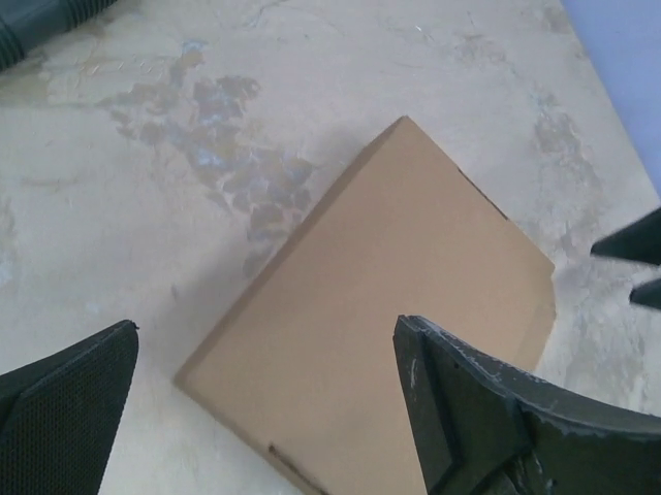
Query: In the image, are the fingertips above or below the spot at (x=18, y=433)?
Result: above
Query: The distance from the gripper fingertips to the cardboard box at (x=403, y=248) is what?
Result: about 7.5 inches
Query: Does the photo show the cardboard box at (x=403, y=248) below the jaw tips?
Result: no
